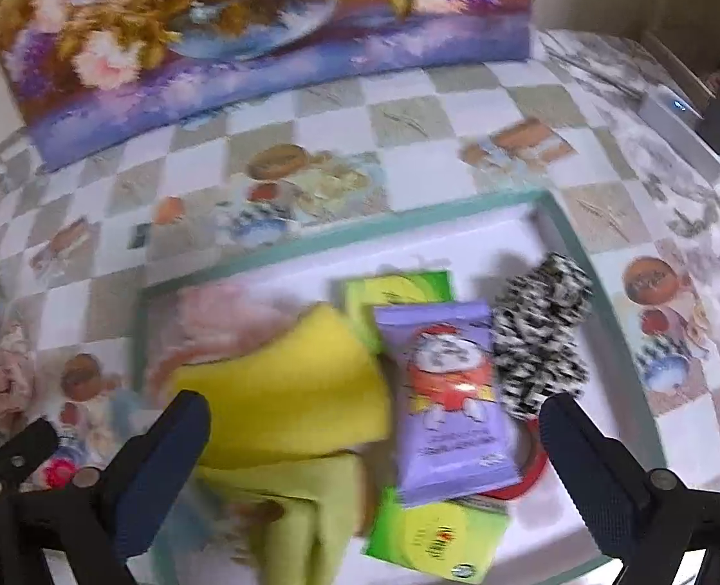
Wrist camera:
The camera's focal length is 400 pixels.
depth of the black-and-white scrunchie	200 mm
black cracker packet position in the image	can't see any black cracker packet
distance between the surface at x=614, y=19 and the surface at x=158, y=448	639 mm
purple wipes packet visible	yes
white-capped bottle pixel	no white-capped bottle in this image
